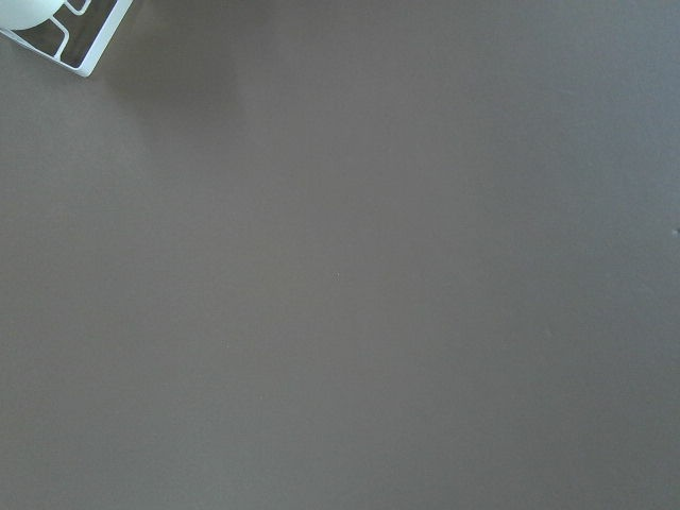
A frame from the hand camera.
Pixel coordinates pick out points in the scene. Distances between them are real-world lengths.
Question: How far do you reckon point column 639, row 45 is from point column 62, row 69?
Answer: About 47.3 centimeters

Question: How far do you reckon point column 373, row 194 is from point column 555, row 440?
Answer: About 22.9 centimeters

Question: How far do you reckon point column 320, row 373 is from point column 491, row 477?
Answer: About 14.8 centimeters

